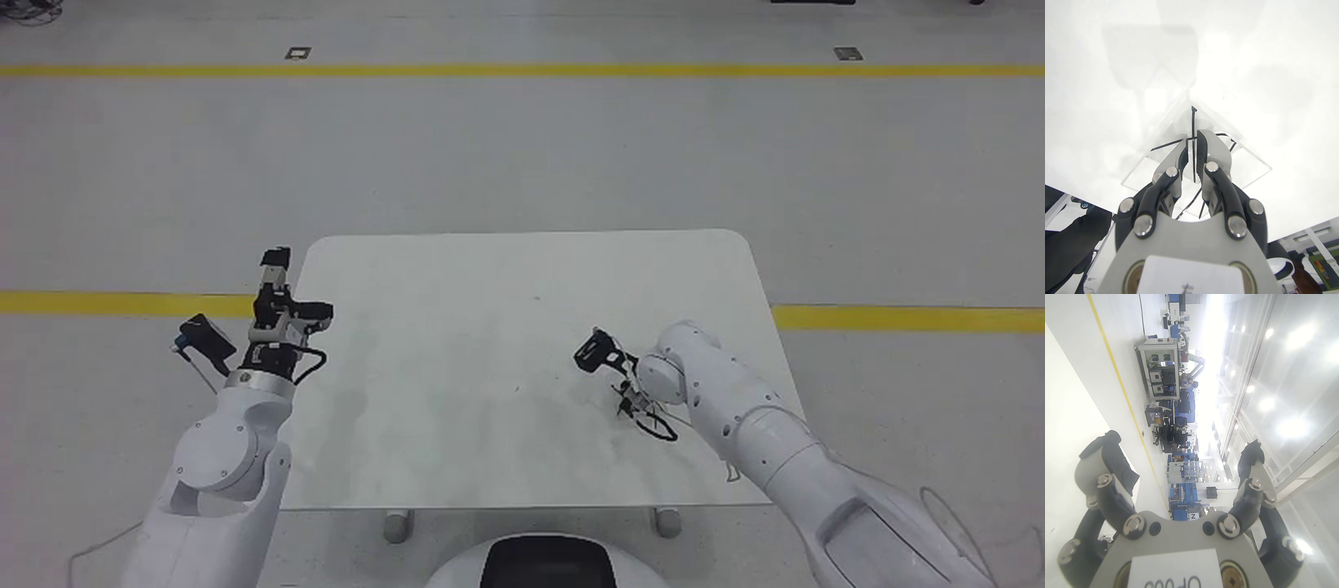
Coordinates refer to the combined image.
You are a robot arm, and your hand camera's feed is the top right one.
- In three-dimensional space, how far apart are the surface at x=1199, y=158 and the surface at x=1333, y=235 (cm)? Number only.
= 279.5
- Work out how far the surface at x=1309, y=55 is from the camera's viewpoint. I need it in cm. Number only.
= 9.6
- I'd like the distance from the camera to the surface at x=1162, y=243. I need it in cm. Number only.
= 5.6
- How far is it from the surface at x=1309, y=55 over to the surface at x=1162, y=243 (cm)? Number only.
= 16.4
